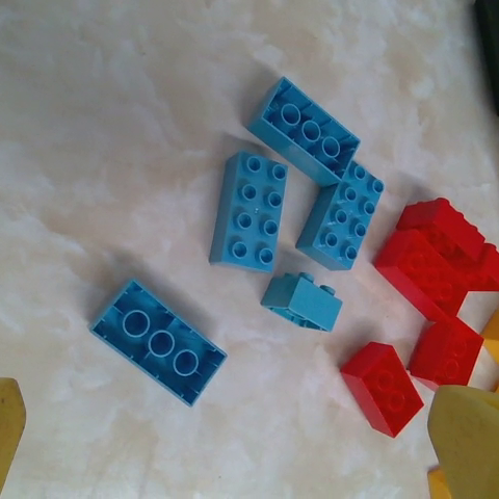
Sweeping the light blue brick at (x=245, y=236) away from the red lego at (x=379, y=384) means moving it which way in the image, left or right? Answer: left
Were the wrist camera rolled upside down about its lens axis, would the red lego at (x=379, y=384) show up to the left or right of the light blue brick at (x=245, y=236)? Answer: left
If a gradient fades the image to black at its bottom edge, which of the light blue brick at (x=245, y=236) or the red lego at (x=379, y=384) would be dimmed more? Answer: the red lego
